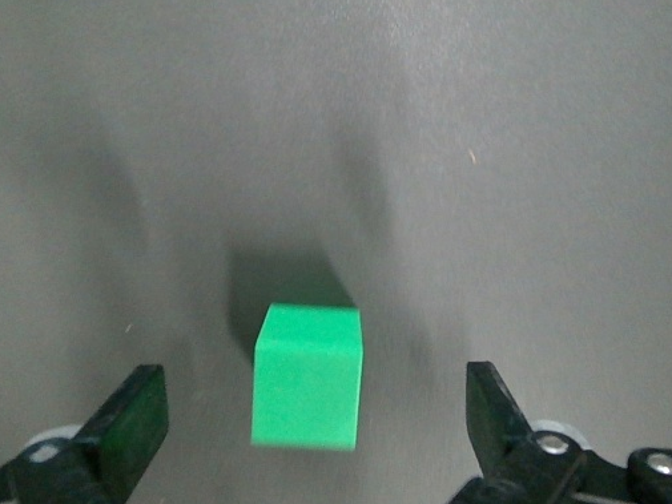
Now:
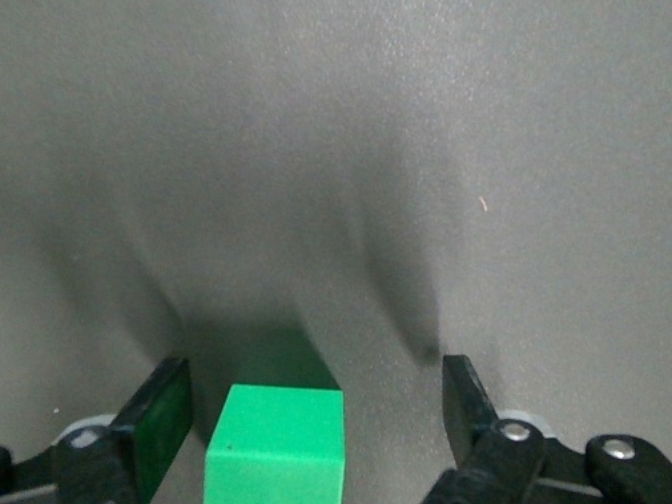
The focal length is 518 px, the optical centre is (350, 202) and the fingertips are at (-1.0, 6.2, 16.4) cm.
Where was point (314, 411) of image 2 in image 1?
[336, 321]
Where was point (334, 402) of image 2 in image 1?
[352, 316]
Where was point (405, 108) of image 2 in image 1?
[407, 78]
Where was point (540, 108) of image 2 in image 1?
[518, 77]
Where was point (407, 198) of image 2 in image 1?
[411, 152]
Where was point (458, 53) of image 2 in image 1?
[450, 34]
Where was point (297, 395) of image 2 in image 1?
[321, 313]
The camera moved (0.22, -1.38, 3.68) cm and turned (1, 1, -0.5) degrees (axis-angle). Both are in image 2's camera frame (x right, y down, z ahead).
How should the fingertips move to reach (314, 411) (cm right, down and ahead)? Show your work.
Match in image 1: (336, 321)
Lens distortion: small
Corrected for the turn = (336, 321) rotated by (-1, -1, 0.5) degrees = (326, 330)
Shift in y = 330 - 411 = -81 px
Pixels from centre = 330 - 202 = 128 px
Depth = (focal length × move down - pixels from centre × move ahead) / shift = (518 × (-1.38) - 128 × 3.68) / (-81) = (-714.84 - 471.04) / (-81) = -1185.88 / (-81) = 14.6 cm
Right of the camera = (x - centre x) × depth / focal length = (314 - 350) × 14.6 / 518 = -1.0 cm
Down from the camera = (y - centre y) × depth / focal length = (411 - 202) × 14.6 / 518 = 5.9 cm
Offset = (right, down, depth) - fingertips = (-1.0, 5.9, 14.6) - (-1.0, 6.2, 16.4) = (0.0, -0.3, -1.8) cm
If I closed now, would that point be between the fingertips? yes
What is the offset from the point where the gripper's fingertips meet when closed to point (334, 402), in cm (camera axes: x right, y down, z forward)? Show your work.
Match in image 1: (352, 316)
Lens distortion: small
Corrected for the turn = (352, 316) rotated by (-1, -1, 0.5) degrees = (342, 326)
Shift in y = 326 - 402 = -76 px
Pixels from centre = 326 - 202 = 124 px
Depth = (focal length × move down - pixels from centre × move ahead) / shift = (518 × (-1.38) - 124 × 3.68) / (-76) = (-714.84 - 456.32) / (-76) = -1171.16 / (-76) = 15.4 cm
Right of the camera = (x - centre x) × depth / focal length = (334 - 350) × 15.4 / 518 = -0.5 cm
Down from the camera = (y - centre y) × depth / focal length = (402 - 202) × 15.4 / 518 = 5.9 cm
Offset = (right, down, depth) - fingertips = (-0.5, 5.9, 15.4) - (-1.0, 6.2, 16.4) = (0.5, -0.3, -1.0) cm
If I closed now, would that point be between the fingertips? yes
